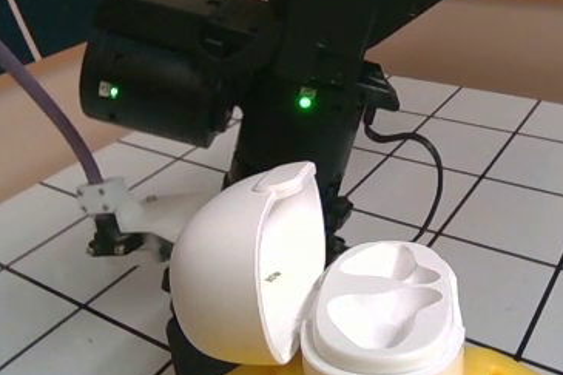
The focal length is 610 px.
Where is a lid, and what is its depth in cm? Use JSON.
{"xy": [247, 261], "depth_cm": 8.1}
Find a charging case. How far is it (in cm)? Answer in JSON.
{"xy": [380, 315], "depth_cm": 8.1}
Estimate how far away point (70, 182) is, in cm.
61.5
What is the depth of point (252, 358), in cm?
8.2
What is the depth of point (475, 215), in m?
0.530
